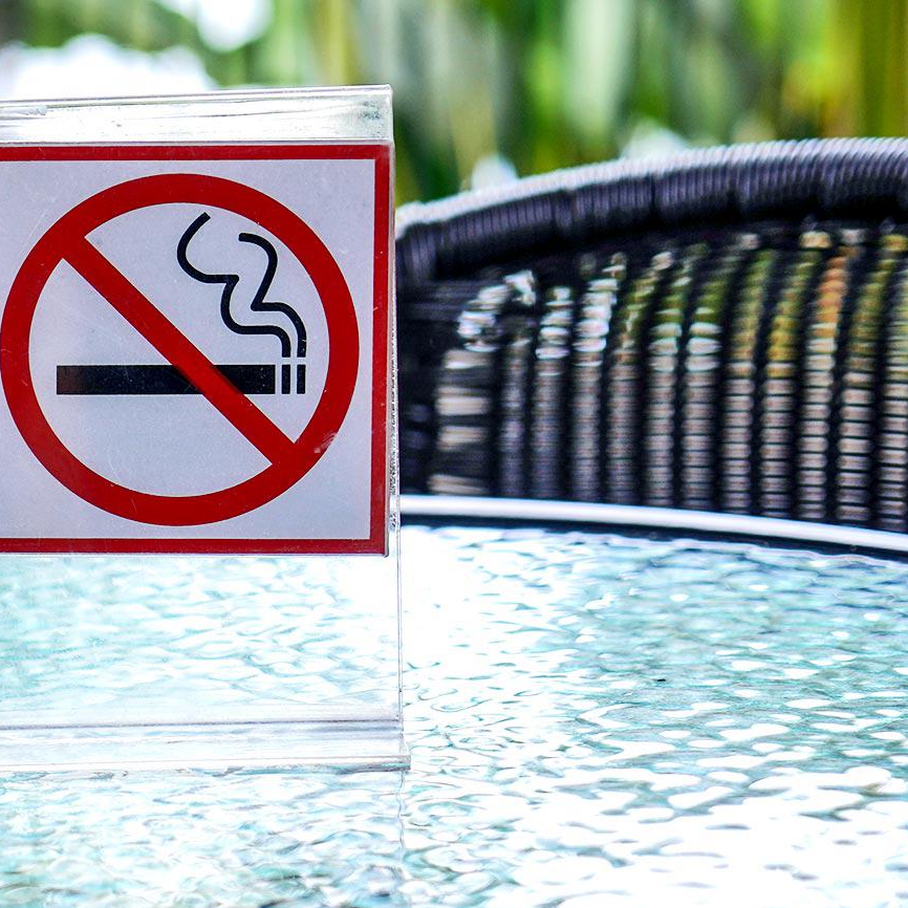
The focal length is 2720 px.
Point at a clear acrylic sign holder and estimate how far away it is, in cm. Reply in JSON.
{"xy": [176, 606], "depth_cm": 65.2}
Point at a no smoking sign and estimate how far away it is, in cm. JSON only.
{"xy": [179, 347], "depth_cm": 61.6}
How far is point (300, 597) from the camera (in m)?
0.625
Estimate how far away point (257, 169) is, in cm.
61.1
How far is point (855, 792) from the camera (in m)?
0.589
